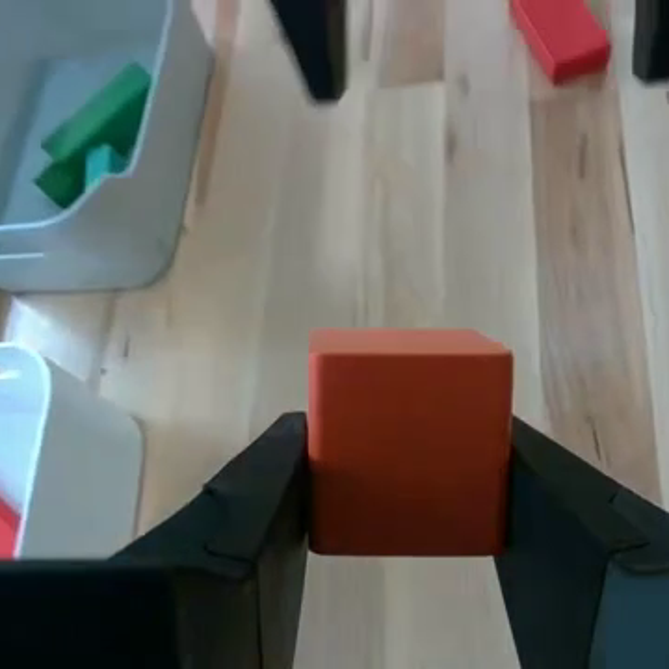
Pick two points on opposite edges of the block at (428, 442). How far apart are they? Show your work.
Actual size ≈ 3.0 cm
Endpoints: (309, 442), (510, 442)
Size in the image = 510 - 309 = 201 px
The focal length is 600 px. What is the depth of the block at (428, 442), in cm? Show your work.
Distance = focal length · actual size / size in the image = 600 · 3.0 / 201 = 9.0 cm
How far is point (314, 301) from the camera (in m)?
0.305
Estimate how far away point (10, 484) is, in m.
0.306
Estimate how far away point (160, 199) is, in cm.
31.4
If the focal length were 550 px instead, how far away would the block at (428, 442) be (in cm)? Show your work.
Distance = focal length · actual size / size in the image = 550 · 3.0 / 201 = 8.2 cm
